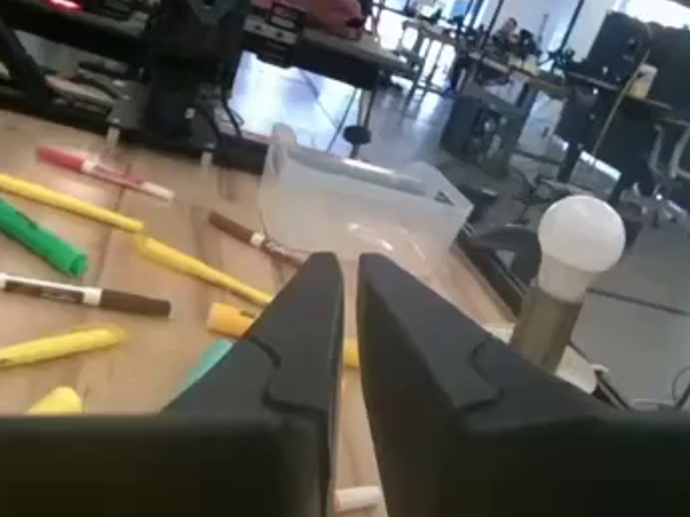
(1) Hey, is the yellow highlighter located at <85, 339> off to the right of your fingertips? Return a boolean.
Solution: false
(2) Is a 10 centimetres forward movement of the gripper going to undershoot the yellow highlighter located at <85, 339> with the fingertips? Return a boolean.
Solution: true
